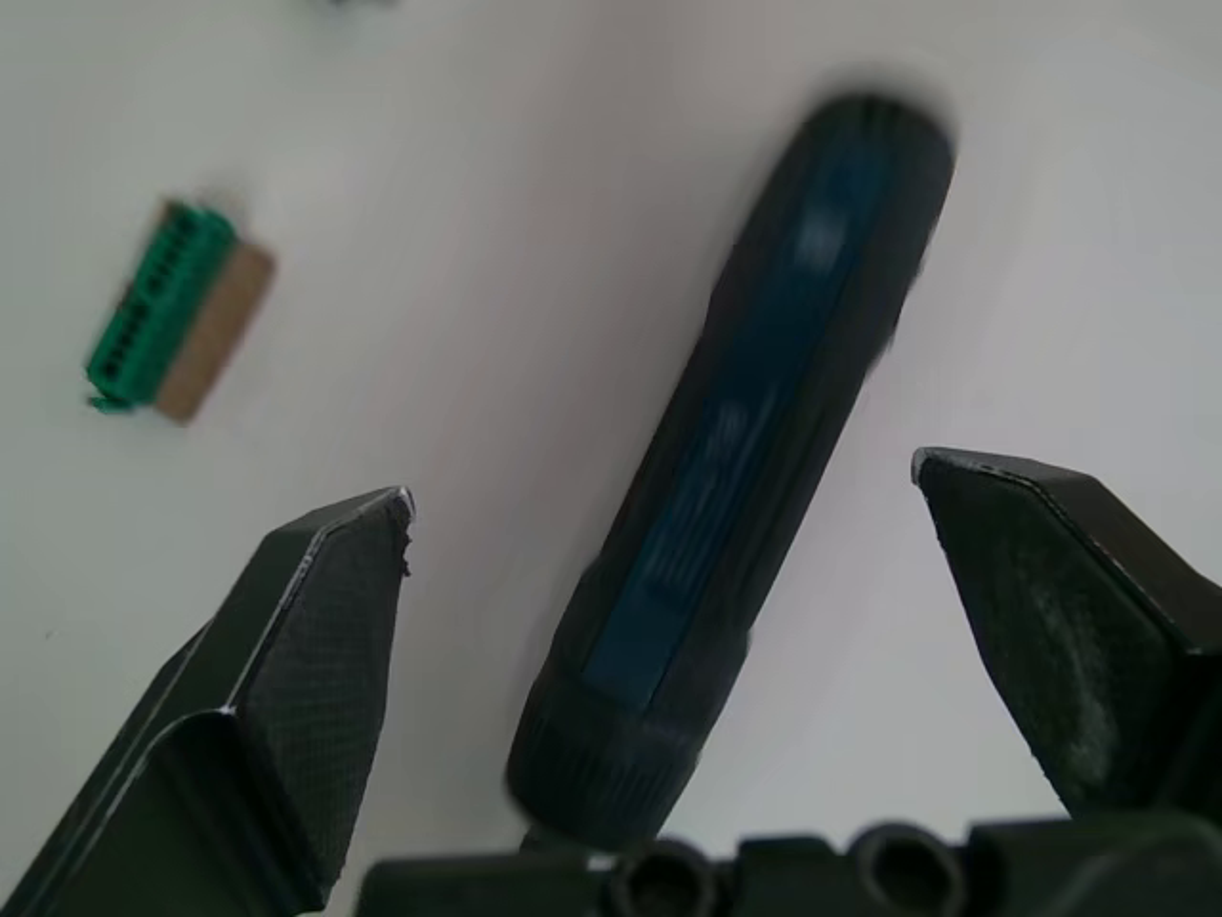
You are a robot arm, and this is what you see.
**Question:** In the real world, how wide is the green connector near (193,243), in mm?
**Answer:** 16 millimeters

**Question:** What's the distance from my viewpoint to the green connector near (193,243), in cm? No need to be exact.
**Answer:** 16 centimeters

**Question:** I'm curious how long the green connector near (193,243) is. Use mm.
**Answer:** 52 millimeters

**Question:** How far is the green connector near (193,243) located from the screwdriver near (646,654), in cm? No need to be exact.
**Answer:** 13 centimeters

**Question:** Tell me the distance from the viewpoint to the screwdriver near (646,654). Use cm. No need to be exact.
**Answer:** 14 centimeters

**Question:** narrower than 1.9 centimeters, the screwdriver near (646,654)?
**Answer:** No

